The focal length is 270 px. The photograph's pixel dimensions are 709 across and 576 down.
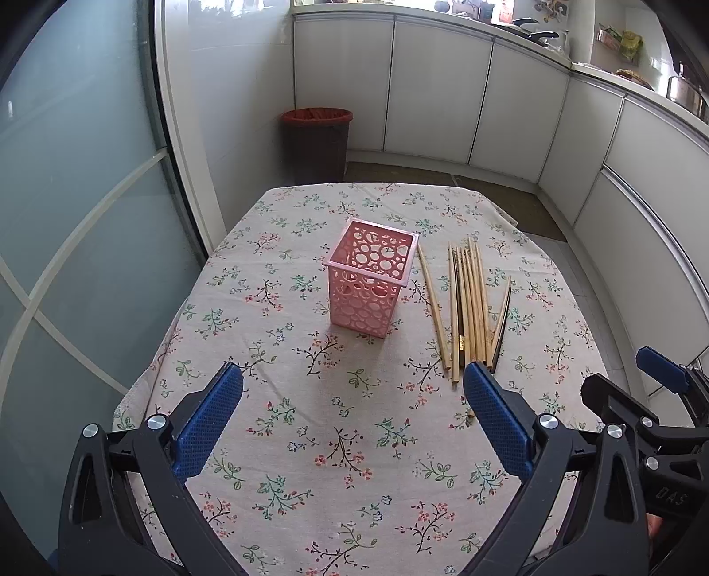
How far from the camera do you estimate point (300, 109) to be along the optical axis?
915mm

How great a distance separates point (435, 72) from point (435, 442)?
119.2 cm

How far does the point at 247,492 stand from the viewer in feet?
0.623

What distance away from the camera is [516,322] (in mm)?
330

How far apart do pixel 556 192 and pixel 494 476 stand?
1.249 m

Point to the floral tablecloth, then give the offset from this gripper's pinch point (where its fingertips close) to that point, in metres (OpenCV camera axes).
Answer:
(310, 443), offset (-0.041, 0.112, 0.099)

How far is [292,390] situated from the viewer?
0.869ft

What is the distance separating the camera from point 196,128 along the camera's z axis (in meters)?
0.299

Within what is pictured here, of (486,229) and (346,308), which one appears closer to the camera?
(346,308)

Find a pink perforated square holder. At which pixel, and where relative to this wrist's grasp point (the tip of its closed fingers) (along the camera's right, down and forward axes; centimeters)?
(370, 284), offset (1.5, -4.0, 11.4)

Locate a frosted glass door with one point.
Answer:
[67,222]

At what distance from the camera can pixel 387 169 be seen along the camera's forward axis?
1.156m

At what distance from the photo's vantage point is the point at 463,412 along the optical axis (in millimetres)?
253

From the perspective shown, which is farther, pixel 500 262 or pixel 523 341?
pixel 500 262

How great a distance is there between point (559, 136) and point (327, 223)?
120.1cm

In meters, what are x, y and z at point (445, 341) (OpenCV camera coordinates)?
(0.106, 0.060, 0.304)

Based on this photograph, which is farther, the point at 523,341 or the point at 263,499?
the point at 523,341

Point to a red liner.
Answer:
(317, 115)

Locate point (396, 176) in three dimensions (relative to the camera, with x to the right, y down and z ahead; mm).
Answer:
(185, -497, 1116)

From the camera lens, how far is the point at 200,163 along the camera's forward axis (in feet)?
1.106

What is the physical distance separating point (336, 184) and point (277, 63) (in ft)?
2.175
